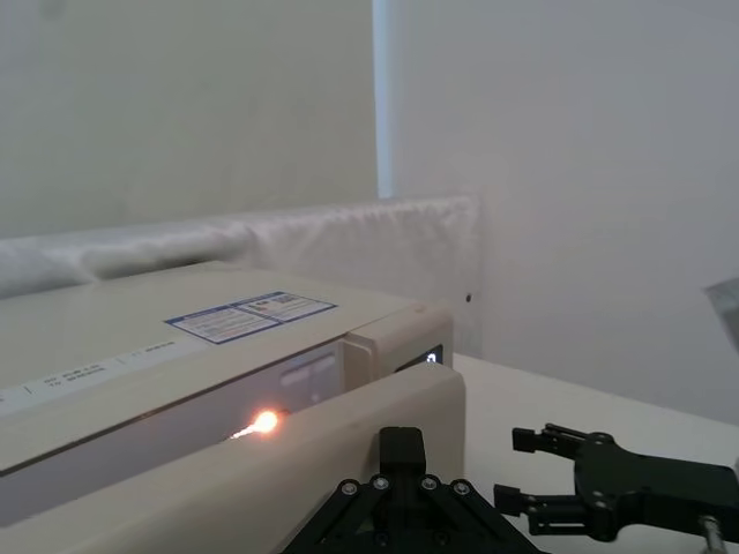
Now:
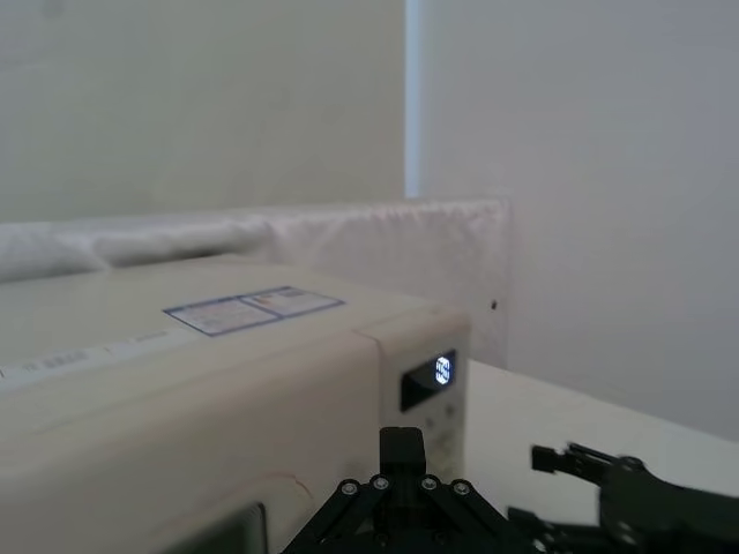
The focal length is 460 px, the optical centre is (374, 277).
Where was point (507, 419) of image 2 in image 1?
[486, 407]
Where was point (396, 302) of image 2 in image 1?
[385, 304]
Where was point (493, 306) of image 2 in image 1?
[468, 299]
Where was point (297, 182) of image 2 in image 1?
[273, 186]
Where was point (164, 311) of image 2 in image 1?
[166, 321]
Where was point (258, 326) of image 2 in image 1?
[259, 332]
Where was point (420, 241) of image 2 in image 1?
[397, 240]
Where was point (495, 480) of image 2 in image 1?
[479, 465]
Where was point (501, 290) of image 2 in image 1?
[475, 283]
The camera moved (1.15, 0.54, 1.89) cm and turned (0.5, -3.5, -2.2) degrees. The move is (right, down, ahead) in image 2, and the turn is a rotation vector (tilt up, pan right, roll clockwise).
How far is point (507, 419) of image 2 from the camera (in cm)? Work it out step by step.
In image 1: (486, 407)
Lens distortion: small
Without the rotation = (486, 407) rotated by (-0.5, 3.5, 2.2) degrees = (511, 418)
Disparity in x = 511 − 507 = 4 px, too small to triangulate
Estimated depth ≈ 64.5 cm
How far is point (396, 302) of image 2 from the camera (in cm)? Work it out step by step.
In image 1: (385, 304)
Lens distortion: small
Without the rotation = (385, 304) rotated by (-0.5, 3.5, 2.2) degrees = (412, 309)
Disparity in x = 412 − 396 = 16 px
Pixels from centre = 412 − 374 = 38 px
Depth = (focal length × move right − pixels from centre × move ahead) / disparity = (460 × 1.15 − 38 × 1.89) / 16 = (529 − 71.82) / 16 = 457.18 / 16 = 28.6 cm
